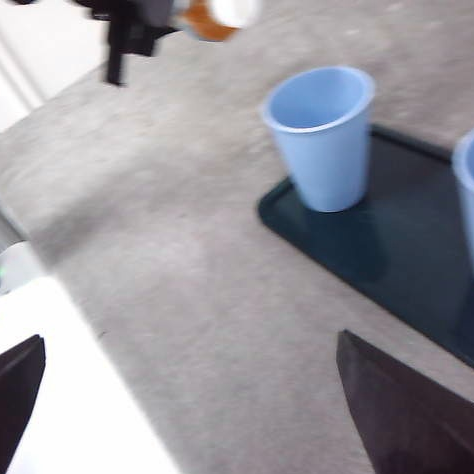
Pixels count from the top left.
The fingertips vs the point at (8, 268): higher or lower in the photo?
lower
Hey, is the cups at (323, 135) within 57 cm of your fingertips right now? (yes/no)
yes
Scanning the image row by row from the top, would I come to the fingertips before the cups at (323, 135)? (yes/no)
no
